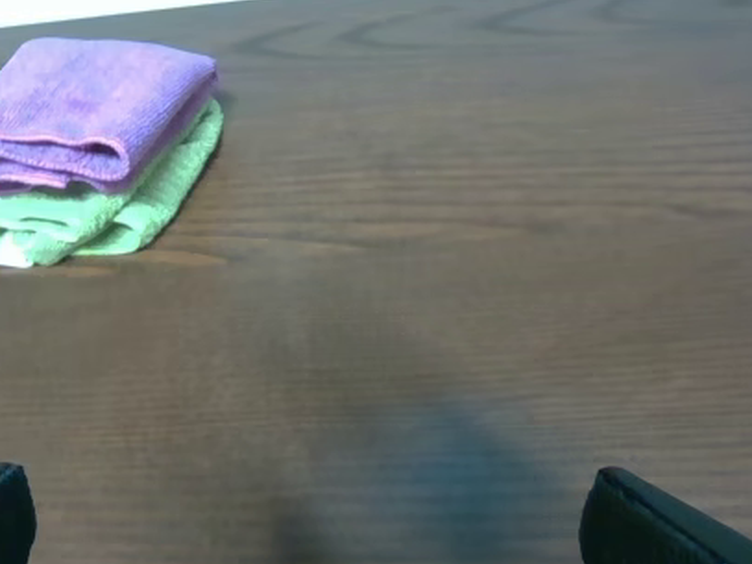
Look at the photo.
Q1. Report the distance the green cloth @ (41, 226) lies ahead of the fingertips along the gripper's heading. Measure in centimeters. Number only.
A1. 22.7

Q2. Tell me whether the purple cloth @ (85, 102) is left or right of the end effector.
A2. left

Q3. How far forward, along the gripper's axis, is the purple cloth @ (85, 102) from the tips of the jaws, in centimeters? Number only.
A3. 26.1

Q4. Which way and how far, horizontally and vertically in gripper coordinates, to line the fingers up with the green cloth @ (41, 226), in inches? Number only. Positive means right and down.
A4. [-5.4, 1.5]

